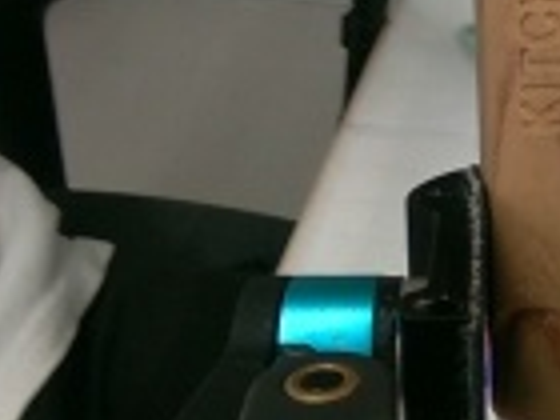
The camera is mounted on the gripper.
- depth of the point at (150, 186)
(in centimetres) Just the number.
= 129.4
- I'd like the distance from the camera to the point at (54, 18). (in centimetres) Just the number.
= 163.2
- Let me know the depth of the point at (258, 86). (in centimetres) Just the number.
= 140.0
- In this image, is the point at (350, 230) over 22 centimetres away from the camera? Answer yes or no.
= yes
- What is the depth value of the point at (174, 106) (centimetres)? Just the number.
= 140.6
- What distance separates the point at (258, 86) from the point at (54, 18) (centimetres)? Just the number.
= 44.1
